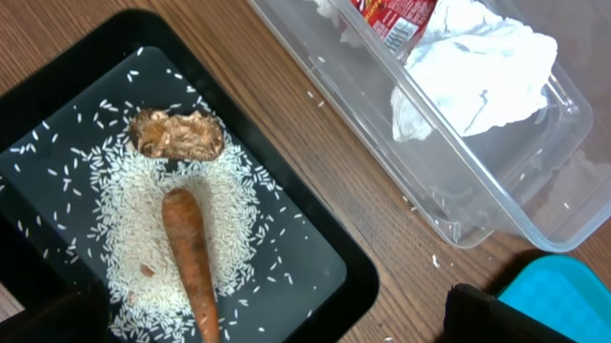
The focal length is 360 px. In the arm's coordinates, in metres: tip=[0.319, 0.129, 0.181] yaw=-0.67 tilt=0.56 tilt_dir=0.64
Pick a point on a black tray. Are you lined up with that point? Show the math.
Black tray: pixel (71, 81)
Spot straight below the gripper: (238, 236)
Error right in the picture ≈ -0.124 m
Error up in the picture ≈ 0.111 m
Picture right, in the arm's axes = (cos(yaw), sin(yaw)) = (cos(-0.67), sin(-0.67)) = (0.784, -0.621)
Picture up, in the arm's axes = (-sin(yaw), cos(yaw)) = (0.621, 0.784)
Move = error right · picture right + error up · picture up = -0.124 · (0.784, -0.621) + 0.111 · (0.621, 0.784) = (-0.028, 0.164) m
New position = tip + move = (0.319, 0.129) + (-0.028, 0.164) = (0.291, 0.293) m
Distance to move = √((-0.028)² + 0.164²) = 0.166 m
Lined up (within 0.02 m)? 0.166 ≥ 0.02, so no
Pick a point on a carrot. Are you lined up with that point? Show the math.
Carrot: pixel (182, 216)
Spot straight below the gripper: (238, 236)
Error right in the picture ≈ -0.041 m
Error up in the picture ≈ 0.016 m
Picture right, in the arm's axes = (cos(yaw), sin(yaw)) = (cos(-0.67), sin(-0.67)) = (0.784, -0.621)
Picture up, in the arm's axes = (-sin(yaw), cos(yaw)) = (0.621, 0.784)
Move = error right · picture right + error up · picture up = -0.041 · (0.784, -0.621) + 0.016 · (0.621, 0.784) = (-0.022, 0.038) m
New position = tip + move = (0.319, 0.129) + (-0.022, 0.038) = (0.297, 0.167) m
Distance to move = √((-0.022)² + 0.038²) = 0.044 m
Lined up (within 0.02 m)? 0.044 ≥ 0.02, so no
